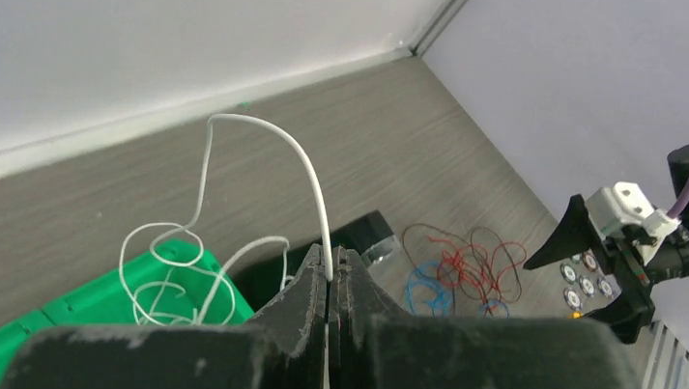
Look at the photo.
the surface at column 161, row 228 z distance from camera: 17.2 in
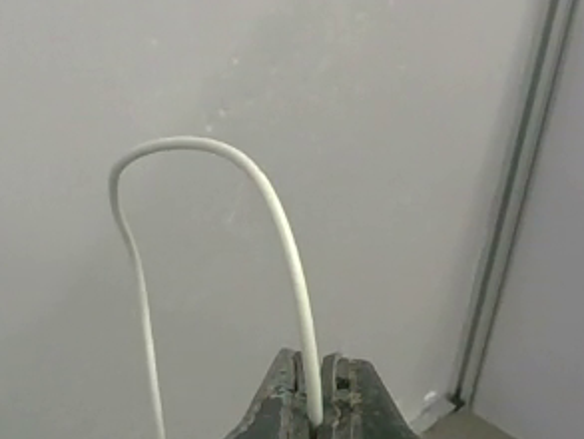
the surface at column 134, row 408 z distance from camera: 26.1 in
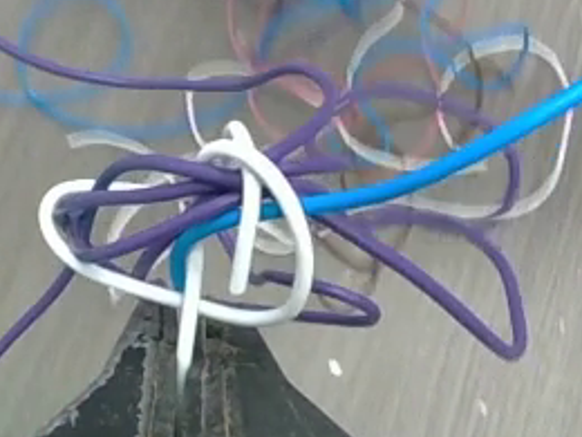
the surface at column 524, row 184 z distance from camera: 17.6 in
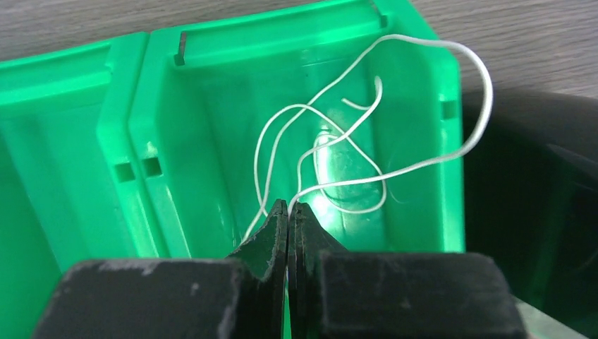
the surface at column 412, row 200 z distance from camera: 5.9 in
